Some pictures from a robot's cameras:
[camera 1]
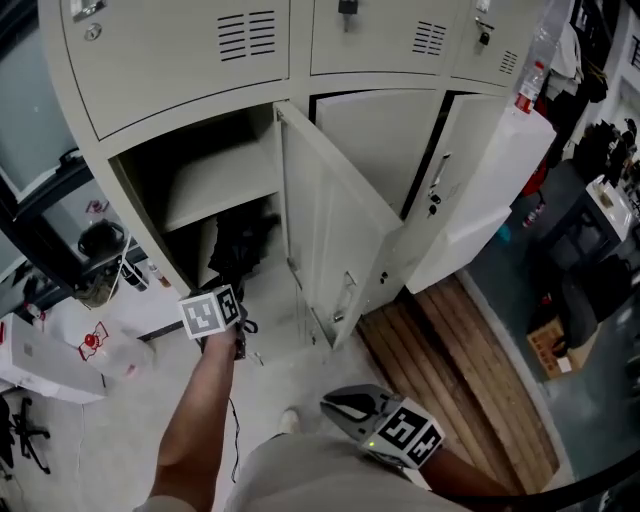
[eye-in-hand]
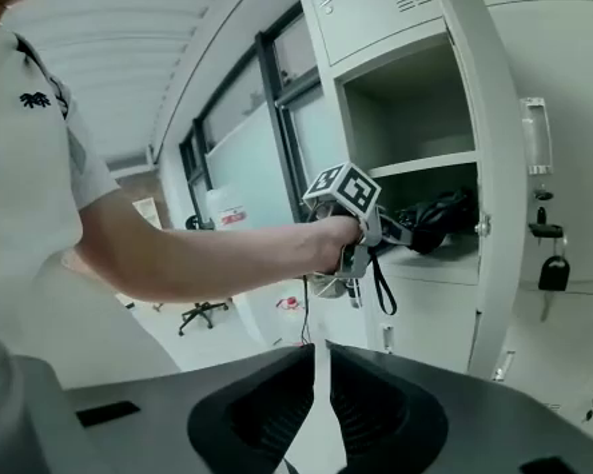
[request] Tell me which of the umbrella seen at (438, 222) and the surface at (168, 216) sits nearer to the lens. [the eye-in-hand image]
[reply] the umbrella seen at (438, 222)
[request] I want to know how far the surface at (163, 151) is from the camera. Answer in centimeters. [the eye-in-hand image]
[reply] 327.6 cm
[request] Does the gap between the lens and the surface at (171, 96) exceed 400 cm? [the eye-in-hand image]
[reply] no
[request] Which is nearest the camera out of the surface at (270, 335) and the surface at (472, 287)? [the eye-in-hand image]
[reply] the surface at (472, 287)
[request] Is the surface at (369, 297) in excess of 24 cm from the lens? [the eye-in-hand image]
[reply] yes
